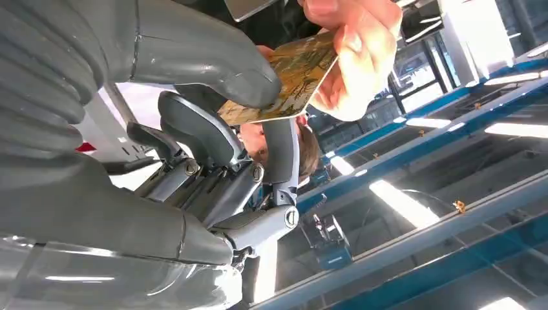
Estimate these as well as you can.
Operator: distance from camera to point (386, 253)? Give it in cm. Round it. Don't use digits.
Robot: Two hundred forty-one centimetres
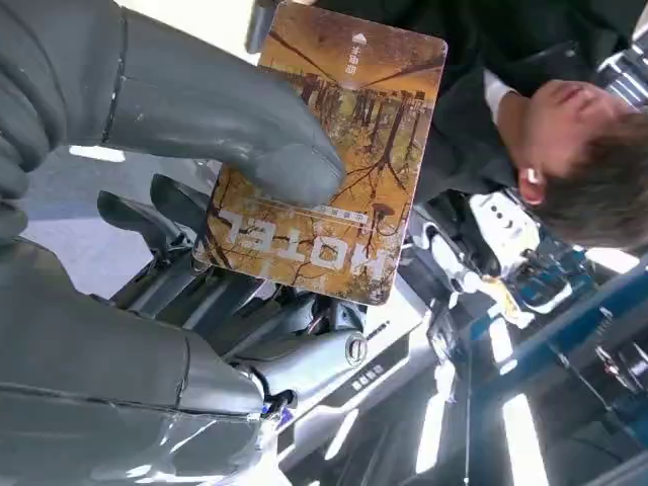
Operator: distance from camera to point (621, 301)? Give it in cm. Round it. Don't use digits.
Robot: Three hundred seventy-three centimetres
